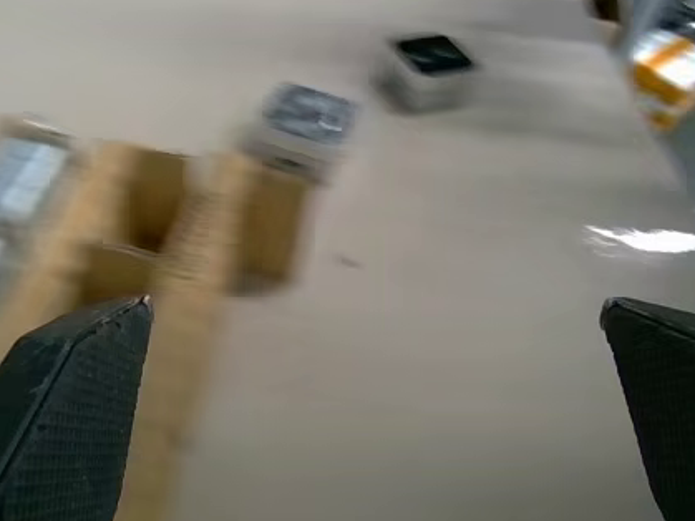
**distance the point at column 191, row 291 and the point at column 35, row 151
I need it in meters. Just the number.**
0.077

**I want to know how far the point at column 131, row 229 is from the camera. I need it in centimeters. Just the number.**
24.7

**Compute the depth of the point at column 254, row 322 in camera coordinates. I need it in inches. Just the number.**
9.4

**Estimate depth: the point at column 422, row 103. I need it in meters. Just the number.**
0.351

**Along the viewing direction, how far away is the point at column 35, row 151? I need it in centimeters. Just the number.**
21.8

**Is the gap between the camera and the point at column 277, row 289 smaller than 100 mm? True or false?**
False

